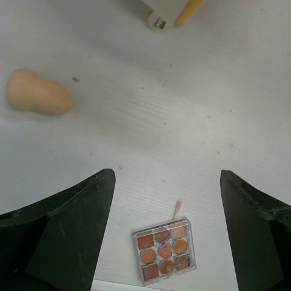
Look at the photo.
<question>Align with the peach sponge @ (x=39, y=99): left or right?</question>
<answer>left</answer>
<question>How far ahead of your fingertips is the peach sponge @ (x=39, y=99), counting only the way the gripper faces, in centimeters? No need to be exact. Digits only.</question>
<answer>9</answer>
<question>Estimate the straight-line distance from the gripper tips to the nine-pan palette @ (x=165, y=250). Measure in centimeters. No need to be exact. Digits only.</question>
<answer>18</answer>
